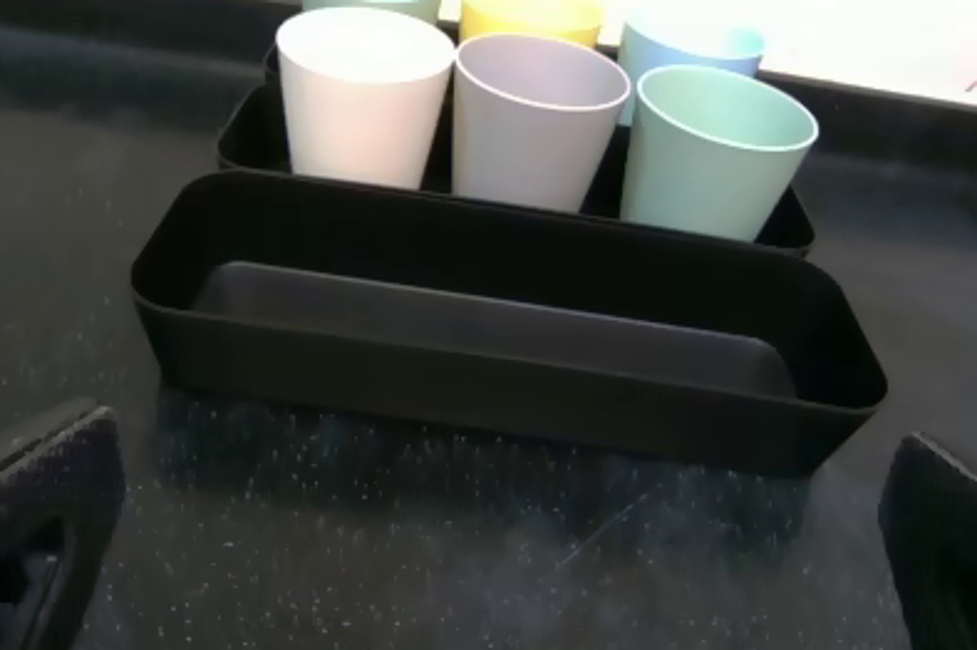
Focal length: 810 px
At full length, the black tray @ column 261, row 326 measures close to 0.270 metres.
